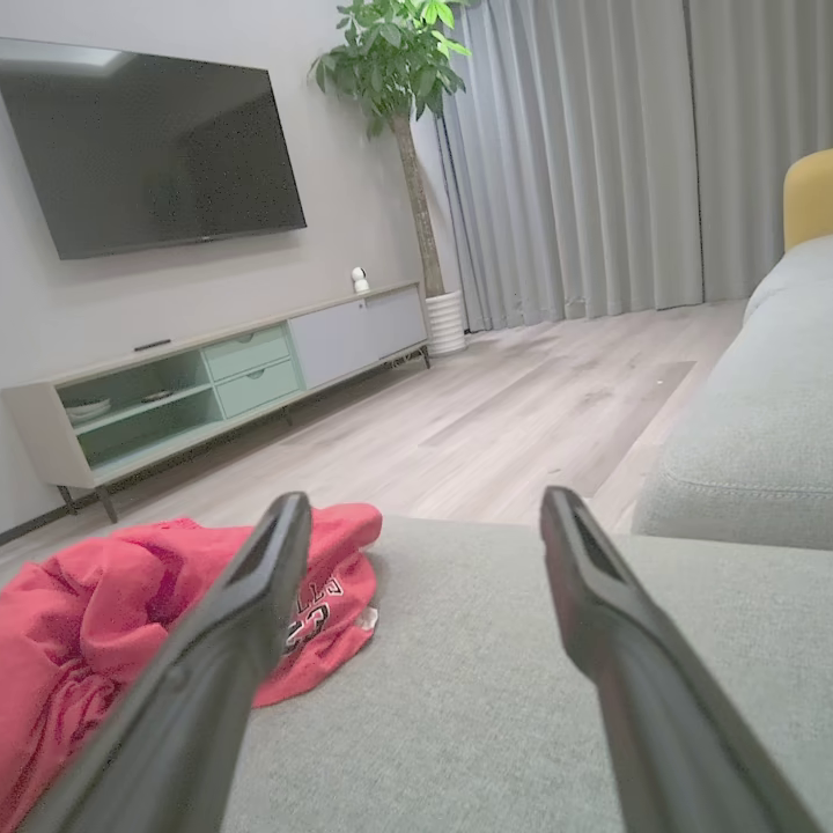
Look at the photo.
For a person standing where the camera is and facing the same way, which hand, right or left, is farther from the television?
right
Seen from the camera, in which direction would pushing the potted tree sideways first bring it nearer to the television: left or right?
left
If the camera pans steadily, which direction, right or left, makes the red garment @ (86, 611) drop out of view soonest?
right
